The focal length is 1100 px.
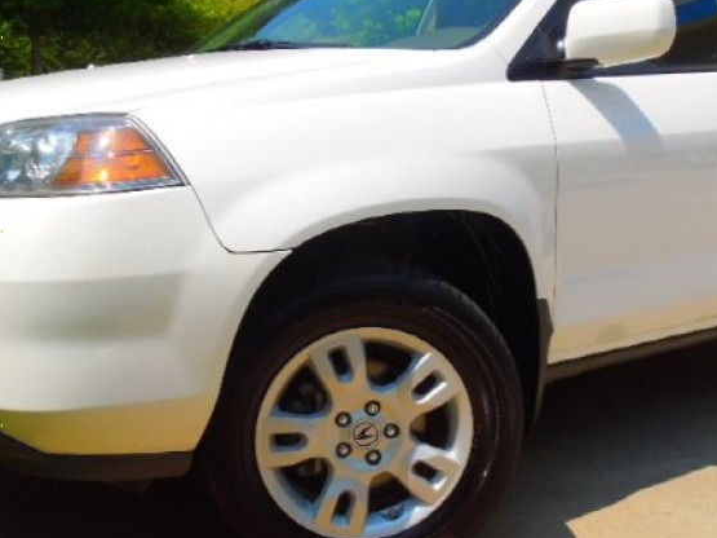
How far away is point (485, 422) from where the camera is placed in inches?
112

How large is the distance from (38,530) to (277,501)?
898mm

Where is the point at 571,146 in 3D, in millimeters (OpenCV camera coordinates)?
(585, -335, 2989)

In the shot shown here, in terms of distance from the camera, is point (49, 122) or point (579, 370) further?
point (579, 370)

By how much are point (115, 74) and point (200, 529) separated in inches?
51.3

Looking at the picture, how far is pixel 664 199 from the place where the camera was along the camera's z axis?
10.6 ft

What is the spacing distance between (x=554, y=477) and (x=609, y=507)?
286mm

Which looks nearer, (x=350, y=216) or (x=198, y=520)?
(x=350, y=216)

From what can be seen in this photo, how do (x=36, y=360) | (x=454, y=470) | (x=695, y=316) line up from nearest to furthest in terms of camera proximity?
(x=36, y=360) < (x=454, y=470) < (x=695, y=316)

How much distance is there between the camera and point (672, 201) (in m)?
3.26

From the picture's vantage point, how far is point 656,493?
3407 mm

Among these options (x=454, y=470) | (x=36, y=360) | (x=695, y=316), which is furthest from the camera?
(x=695, y=316)

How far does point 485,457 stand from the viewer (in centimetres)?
285

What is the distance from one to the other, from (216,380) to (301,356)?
235 mm

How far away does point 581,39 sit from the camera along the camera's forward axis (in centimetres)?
289

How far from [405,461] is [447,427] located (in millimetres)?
158

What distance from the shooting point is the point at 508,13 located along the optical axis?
3.05 m

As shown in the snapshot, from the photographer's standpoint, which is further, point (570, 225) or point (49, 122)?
point (570, 225)

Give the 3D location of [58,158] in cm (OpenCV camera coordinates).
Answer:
(-66, -24, 242)

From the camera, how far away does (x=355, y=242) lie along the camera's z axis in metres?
2.80

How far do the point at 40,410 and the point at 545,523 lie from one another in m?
1.54

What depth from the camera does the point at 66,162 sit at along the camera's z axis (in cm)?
241

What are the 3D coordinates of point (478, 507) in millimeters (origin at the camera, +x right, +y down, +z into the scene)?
(315, 624, 2858)
